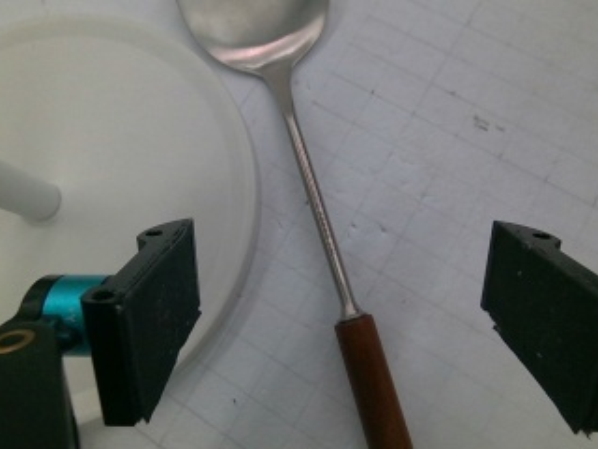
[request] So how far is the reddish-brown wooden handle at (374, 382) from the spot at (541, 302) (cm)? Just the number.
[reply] 9.6
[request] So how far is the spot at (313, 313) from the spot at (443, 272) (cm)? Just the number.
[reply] 6.3
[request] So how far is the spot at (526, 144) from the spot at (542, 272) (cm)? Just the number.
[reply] 13.8
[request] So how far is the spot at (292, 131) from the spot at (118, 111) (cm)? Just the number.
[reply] 8.8
